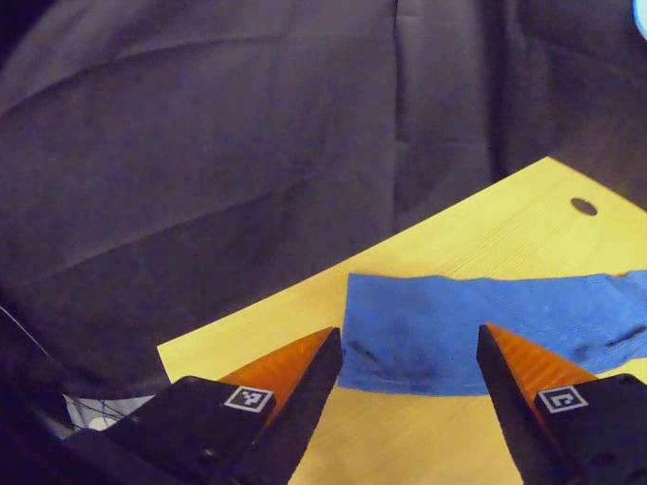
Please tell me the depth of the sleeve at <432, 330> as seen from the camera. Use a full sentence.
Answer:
The sleeve at <432, 330> has a depth from the camera of 24.4 centimetres.
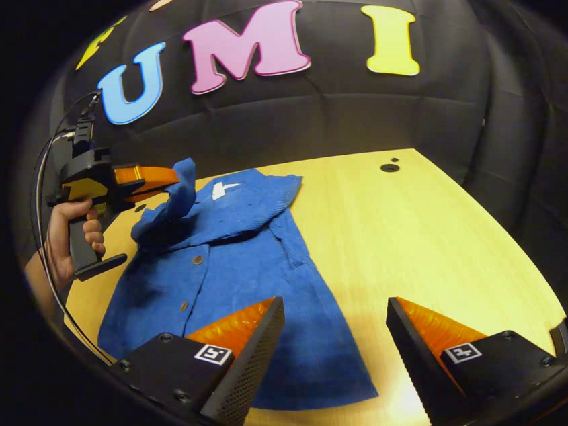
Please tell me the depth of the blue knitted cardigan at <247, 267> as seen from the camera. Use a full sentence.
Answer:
The blue knitted cardigan at <247, 267> has a depth from the camera of 33.6 centimetres.
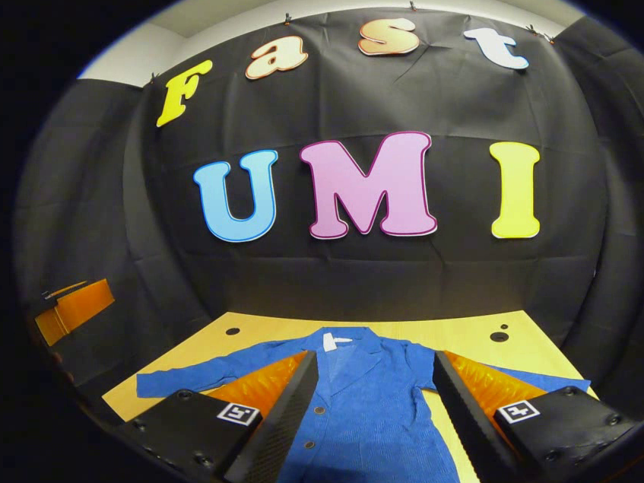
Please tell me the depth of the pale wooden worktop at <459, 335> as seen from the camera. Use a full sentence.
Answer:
The pale wooden worktop at <459, 335> has a depth from the camera of 55.5 centimetres.
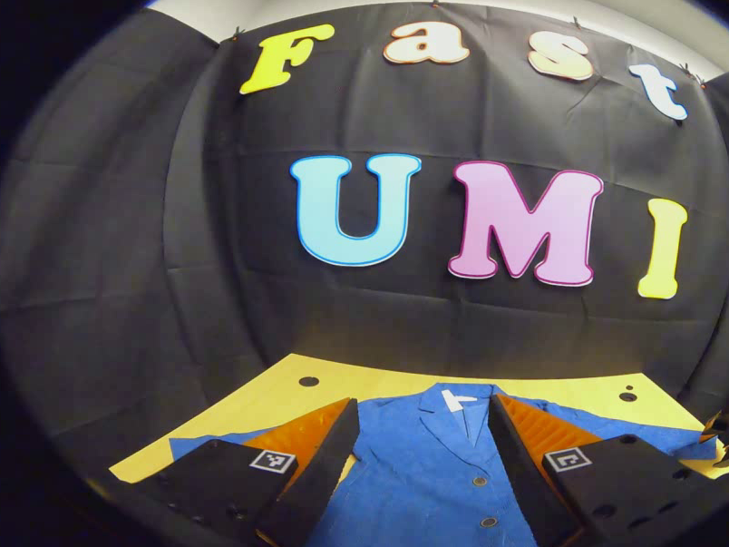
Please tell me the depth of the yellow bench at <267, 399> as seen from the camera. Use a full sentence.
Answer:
The yellow bench at <267, 399> has a depth from the camera of 61.1 centimetres.
